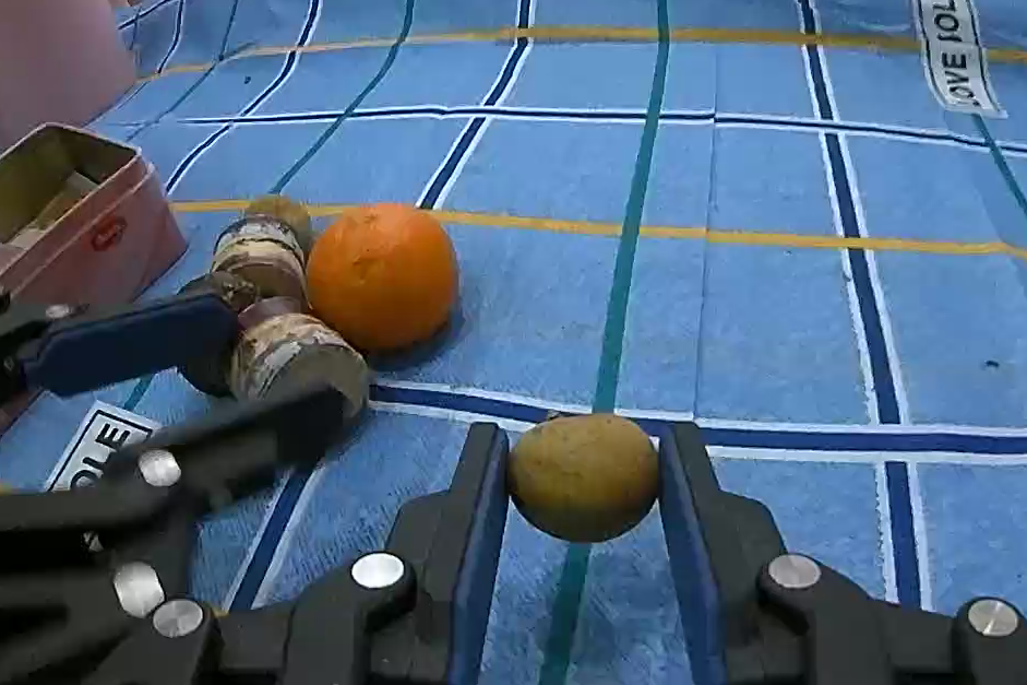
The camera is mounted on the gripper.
Query: In a horizontally flipped copy of this photo, which side would the orange located at x=384, y=279 be on compared with the pink jug located at x=26, y=12, right or left?
Result: left
Query: With view-space z negative in front of the camera, would the pink jug located at x=26, y=12 or the orange located at x=384, y=279 have a z of greater magnitude? Answer the orange located at x=384, y=279 or the pink jug located at x=26, y=12.
Result: the pink jug
Query: Which fits the blank to make this false, farther from or closer to: 'the orange located at x=384, y=279 is ___ the camera than the pink jug located at x=26, y=12'?
Result: farther from
Query: To tow the pink jug located at x=26, y=12 over to the orange located at x=384, y=279, which way should the robot drag it, right or left?
Result: right
